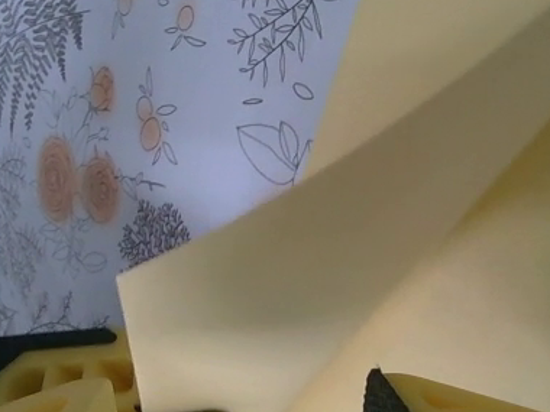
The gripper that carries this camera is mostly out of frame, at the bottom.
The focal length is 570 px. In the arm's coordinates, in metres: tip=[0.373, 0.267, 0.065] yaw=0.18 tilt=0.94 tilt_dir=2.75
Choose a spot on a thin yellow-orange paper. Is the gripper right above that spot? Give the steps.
Thin yellow-orange paper: pixel (240, 315)
Where the gripper would land: (411, 344)
Error right in the image ~ -0.016 m
Error up in the image ~ 0.009 m
Image right, in the arm's axes = (cos(yaw), sin(yaw)) = (cos(0.18), sin(0.18)) = (0.984, 0.179)
Image up, in the arm's axes = (-sin(yaw), cos(yaw)) = (-0.179, 0.984)
Move = error right * image right + error up * image up = -0.016 * (0.984, 0.179) + 0.009 * (-0.179, 0.984) = (-0.017, 0.006) m
Goal = tip + move = (0.373, 0.267) + (-0.017, 0.006) = (0.356, 0.273) m
Distance to move = sqrt((-0.017)**2 + 0.006**2) = 0.018 m
Lined up (within 0.02 m)? 0.018 < 0.02, so yes
